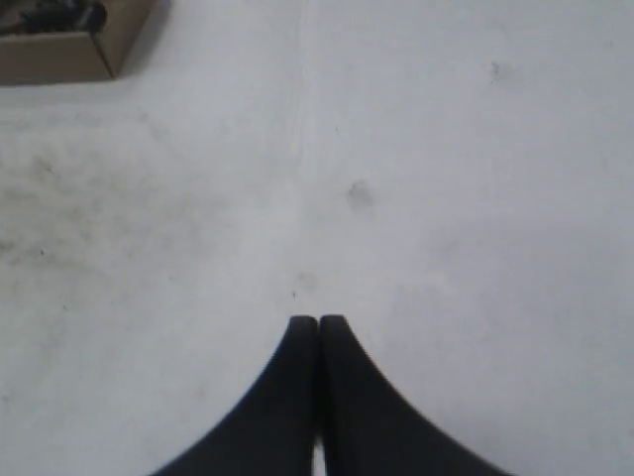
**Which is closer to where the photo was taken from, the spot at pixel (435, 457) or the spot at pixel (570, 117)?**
the spot at pixel (435, 457)

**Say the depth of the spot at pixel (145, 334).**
about 22.5 centimeters

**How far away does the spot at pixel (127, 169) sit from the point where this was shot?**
about 29.8 centimeters

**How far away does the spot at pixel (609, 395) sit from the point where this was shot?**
about 19.5 centimeters

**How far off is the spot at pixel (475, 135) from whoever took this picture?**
about 29.8 centimeters

